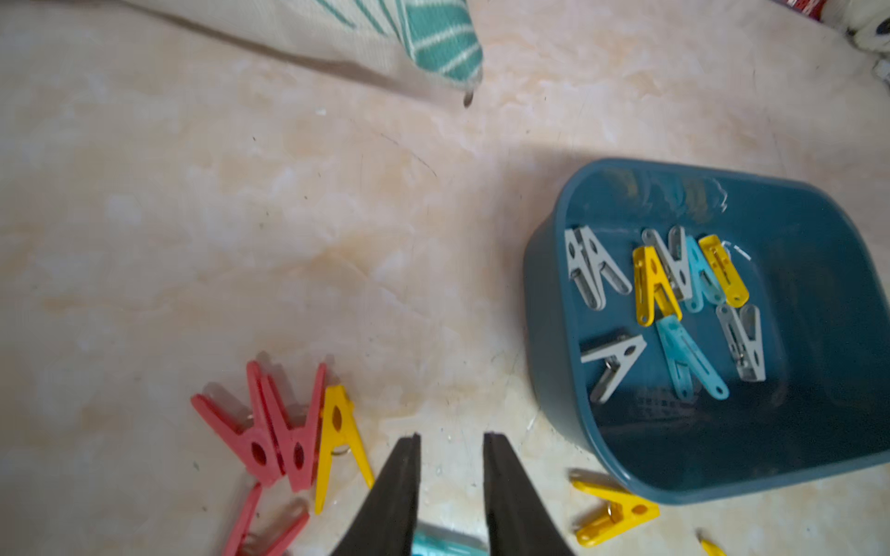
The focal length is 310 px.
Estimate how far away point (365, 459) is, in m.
0.170
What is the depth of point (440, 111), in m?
0.238
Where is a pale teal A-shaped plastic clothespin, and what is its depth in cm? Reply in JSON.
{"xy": [684, 356], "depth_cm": 21.6}
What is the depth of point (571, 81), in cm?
28.0
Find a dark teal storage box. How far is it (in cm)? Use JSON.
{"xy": [798, 427], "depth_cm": 21.2}
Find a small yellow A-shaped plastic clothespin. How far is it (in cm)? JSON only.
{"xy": [632, 510], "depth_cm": 18.8}
